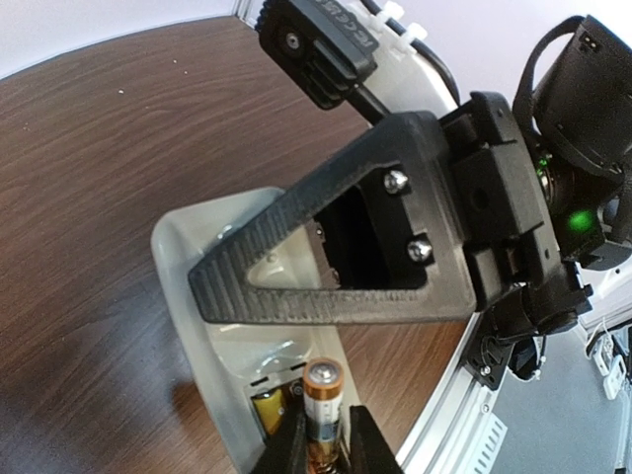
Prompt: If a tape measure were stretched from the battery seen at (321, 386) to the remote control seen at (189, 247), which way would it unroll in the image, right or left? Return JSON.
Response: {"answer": "left"}

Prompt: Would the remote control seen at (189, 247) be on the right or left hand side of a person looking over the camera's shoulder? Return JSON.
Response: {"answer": "left"}

